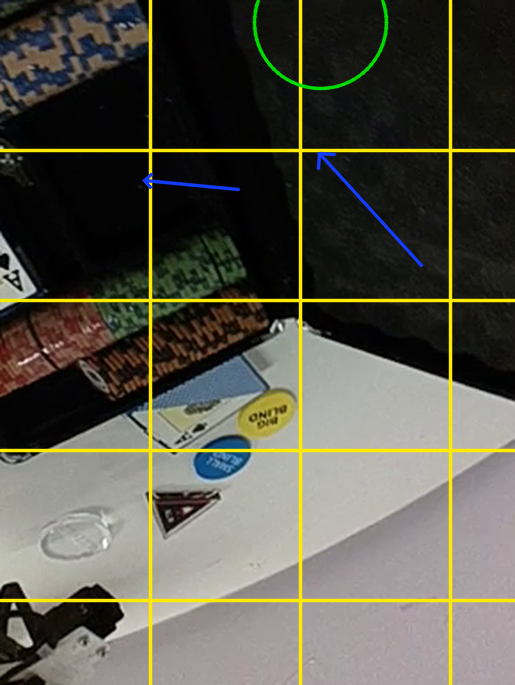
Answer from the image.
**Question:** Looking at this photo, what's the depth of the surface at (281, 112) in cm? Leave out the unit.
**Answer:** 27.8

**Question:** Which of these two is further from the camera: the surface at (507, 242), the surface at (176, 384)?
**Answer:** surface at (176, 384)

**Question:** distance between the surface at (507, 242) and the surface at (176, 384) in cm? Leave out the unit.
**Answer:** 22.1

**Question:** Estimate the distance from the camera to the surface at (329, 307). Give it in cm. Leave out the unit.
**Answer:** 37.6

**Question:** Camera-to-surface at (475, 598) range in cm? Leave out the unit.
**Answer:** 66.5

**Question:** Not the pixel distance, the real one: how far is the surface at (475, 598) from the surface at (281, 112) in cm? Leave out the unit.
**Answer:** 62.9

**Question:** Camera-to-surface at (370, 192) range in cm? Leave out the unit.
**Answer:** 28.4

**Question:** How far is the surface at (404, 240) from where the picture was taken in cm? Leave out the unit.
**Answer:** 29.5

